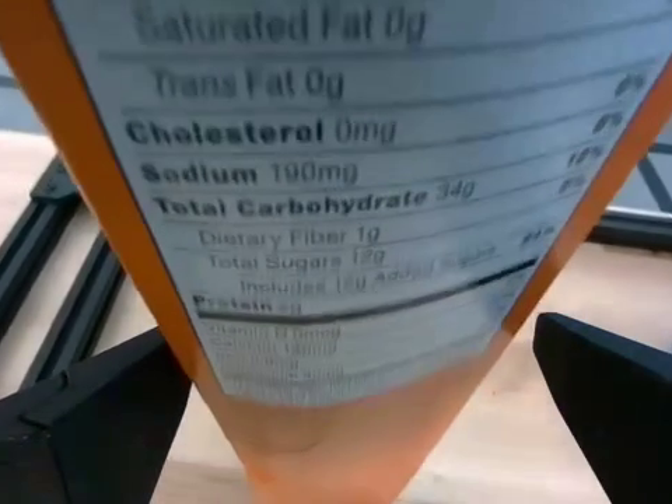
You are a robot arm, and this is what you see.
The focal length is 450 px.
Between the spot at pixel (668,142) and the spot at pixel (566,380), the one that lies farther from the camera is the spot at pixel (668,142).
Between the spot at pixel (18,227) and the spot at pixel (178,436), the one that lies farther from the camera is the spot at pixel (18,227).
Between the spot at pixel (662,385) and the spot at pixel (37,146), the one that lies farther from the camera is the spot at pixel (37,146).
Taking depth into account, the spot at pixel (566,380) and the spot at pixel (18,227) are thirty-three centimetres apart.
